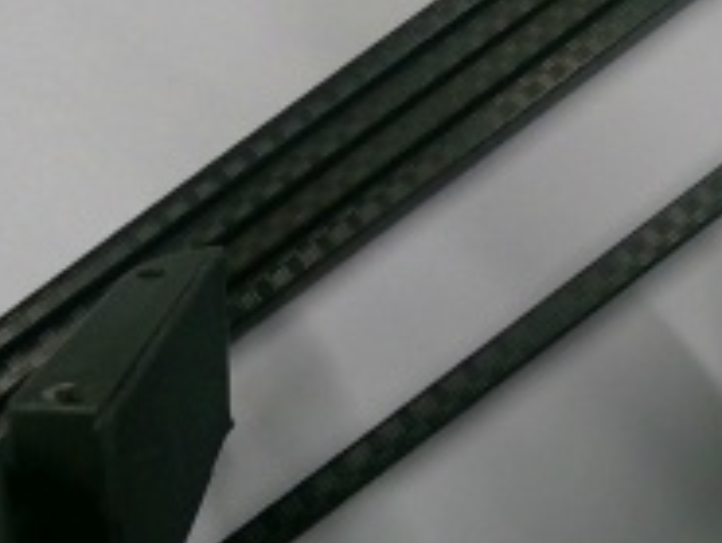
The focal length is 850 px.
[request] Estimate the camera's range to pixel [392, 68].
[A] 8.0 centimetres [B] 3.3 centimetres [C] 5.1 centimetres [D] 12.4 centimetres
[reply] D
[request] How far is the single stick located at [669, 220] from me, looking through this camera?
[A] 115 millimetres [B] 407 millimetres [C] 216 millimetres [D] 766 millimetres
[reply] A
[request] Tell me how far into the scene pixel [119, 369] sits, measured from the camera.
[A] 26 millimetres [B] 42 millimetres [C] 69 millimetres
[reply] C
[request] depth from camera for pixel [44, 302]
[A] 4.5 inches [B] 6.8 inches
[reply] A
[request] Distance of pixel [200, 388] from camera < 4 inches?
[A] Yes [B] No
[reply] A
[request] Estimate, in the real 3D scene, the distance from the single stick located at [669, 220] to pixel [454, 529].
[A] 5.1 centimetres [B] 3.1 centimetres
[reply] A
